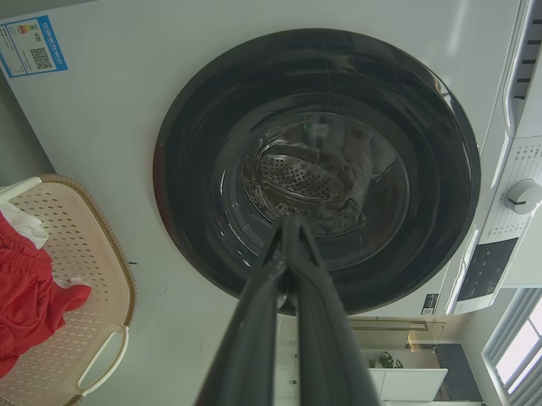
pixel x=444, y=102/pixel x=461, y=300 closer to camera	pixel x=444, y=102
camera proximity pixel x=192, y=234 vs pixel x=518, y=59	pixel x=518, y=59
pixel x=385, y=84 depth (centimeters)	32.8
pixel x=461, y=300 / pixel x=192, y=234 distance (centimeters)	56.9
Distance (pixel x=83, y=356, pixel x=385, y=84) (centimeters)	59.2
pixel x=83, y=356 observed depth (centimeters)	42.6
